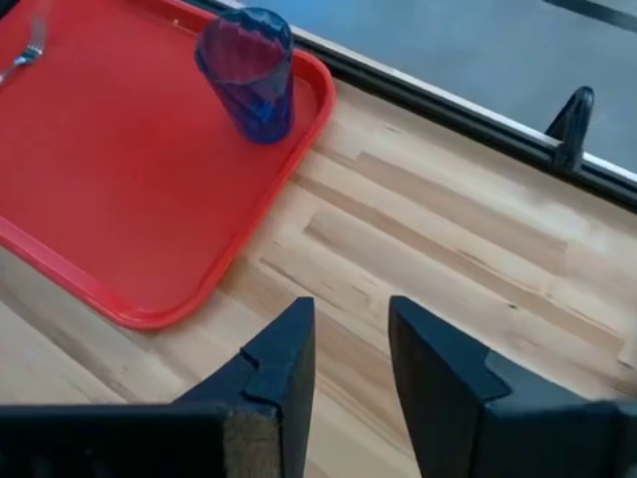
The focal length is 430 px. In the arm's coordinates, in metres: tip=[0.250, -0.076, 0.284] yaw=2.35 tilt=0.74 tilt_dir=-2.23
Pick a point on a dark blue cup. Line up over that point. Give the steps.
Dark blue cup: pixel (244, 47)
Spot straight below the gripper: (370, 381)
Gap right in the image ~ -0.109 m
Gap up in the image ~ 0.311 m
Image right, in the arm's axes = (cos(yaw), sin(yaw)) = (cos(2.35), sin(2.35)) = (-0.703, 0.711)
Image up, in the arm's axes = (-sin(yaw), cos(yaw)) = (-0.711, -0.703)
Move = gap right * image right + gap up * image up = -0.109 * (-0.703, 0.711) + 0.311 * (-0.711, -0.703) = (-0.144, -0.296) m
New position = tip + move = (0.250, -0.076) + (-0.144, -0.296) = (0.106, -0.372) m
Length of the move = sqrt((-0.144)**2 + (-0.296)**2) = 0.329 m
Lined up to begin with (within 0.02 m)? 0.329 >= 0.02, so no
